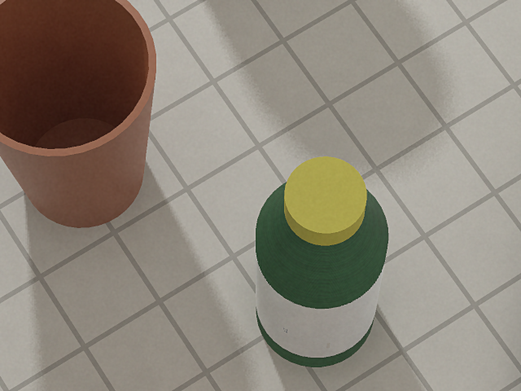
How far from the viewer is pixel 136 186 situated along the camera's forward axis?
0.794 m

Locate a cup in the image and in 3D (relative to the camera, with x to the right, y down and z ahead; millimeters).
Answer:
[75, 103], at (-82, -41, 808)

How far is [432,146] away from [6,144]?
21.1 centimetres

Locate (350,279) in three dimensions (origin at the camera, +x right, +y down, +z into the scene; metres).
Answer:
(0.034, 0.032, 0.690)

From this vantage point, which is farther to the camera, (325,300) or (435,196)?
(435,196)

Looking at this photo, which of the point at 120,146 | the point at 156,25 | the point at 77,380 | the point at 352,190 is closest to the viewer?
the point at 352,190

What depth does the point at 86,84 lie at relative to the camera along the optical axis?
0.793 m

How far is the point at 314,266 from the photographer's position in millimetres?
682

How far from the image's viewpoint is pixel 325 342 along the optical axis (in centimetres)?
74.8

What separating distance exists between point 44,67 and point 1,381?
13.5cm

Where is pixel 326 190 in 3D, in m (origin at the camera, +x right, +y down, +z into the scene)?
(0.024, -0.002, 0.664)

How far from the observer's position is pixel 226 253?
0.801m

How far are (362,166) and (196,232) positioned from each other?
80 millimetres

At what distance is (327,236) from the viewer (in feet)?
2.170

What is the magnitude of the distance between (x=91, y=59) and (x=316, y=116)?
4.38 inches

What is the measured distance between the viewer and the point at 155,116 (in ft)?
2.707

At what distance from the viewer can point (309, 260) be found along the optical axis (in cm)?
68.0

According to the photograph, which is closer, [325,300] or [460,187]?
[325,300]
